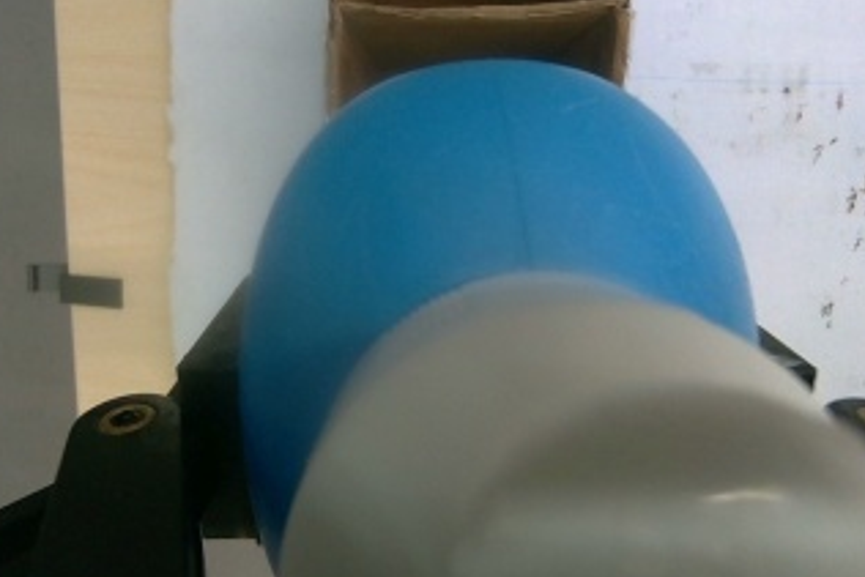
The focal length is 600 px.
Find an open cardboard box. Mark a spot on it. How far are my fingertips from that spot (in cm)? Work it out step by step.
Where the fingertips would meet: at (459, 302), depth ≈ 11.4 cm
Open cardboard box: at (472, 17), depth ≈ 19.9 cm
Ahead = object depth − fingertip depth = 19.9 − 11.4 = 8.5 cm
Right of the fingertips ≈ 1.2 cm
Down from the fingertips ≈ -9.0 cm
Total distance = √(ahead² + right² + down²) = √(8.5² + 1.2² + (-9.0)²) = 12.4 cm
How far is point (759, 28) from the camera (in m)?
0.344
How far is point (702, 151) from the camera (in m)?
0.356
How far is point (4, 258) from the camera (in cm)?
106.4
